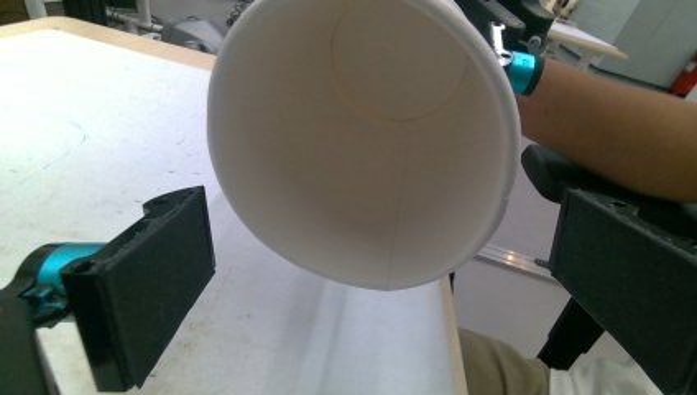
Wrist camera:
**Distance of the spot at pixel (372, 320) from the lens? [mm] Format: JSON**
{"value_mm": 221}

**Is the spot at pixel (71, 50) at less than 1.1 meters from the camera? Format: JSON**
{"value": true}

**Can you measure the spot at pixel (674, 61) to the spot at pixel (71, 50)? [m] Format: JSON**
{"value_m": 4.709}

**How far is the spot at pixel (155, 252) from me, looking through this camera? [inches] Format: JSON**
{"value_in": 2.9}

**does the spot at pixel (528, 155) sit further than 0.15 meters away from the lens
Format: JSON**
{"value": true}

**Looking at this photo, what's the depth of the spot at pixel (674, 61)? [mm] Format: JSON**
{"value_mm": 3409}

